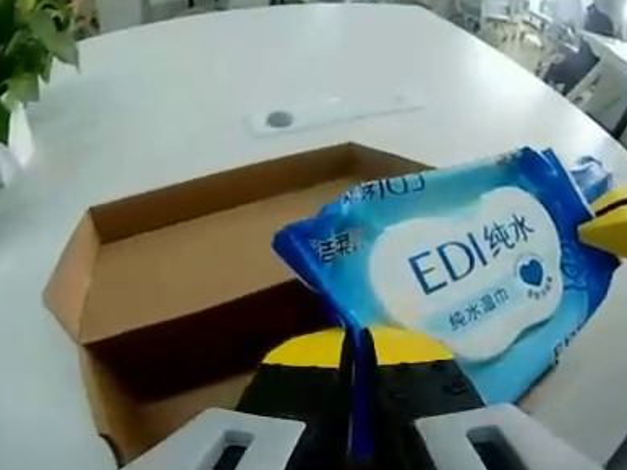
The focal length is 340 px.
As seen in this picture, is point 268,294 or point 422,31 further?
point 422,31

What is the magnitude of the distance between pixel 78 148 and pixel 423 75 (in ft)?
2.136

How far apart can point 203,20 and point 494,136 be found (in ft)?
2.553

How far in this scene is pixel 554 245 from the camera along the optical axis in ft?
0.491

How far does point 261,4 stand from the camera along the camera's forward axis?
250.8 cm

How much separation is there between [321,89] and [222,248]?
37.4 cm

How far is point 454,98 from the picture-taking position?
563 mm

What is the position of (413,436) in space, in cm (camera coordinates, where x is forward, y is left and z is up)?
(6.0, -1.9, -4.3)

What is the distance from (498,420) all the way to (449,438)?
12 millimetres

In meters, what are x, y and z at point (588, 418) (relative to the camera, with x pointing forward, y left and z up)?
(0.224, -0.261, -0.207)

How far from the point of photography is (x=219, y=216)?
0.344 m

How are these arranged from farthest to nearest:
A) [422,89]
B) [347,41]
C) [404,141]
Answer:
[347,41]
[422,89]
[404,141]

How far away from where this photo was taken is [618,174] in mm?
457

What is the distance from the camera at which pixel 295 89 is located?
1.769 feet

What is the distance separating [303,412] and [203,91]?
1.850ft

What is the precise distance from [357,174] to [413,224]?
0.249 m

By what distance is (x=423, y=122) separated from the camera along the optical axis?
50.2cm

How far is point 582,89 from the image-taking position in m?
1.600

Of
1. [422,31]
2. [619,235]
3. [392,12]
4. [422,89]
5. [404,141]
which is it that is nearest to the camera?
[619,235]

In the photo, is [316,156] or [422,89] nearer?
[316,156]

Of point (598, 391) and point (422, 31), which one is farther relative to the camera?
point (422, 31)

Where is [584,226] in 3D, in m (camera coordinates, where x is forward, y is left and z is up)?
(0.147, -0.148, -0.002)

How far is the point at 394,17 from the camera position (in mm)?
849
